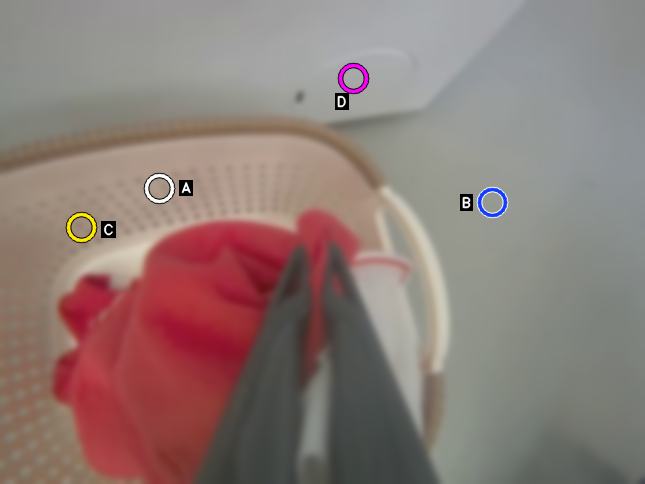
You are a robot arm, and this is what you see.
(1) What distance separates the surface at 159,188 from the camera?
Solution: 25.8 centimeters
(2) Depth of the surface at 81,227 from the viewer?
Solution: 27.5 centimeters
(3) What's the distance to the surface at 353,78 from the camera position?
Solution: 27.7 centimeters
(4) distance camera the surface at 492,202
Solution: 41.0 centimeters
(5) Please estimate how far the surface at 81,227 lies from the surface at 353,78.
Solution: 26.1 centimeters
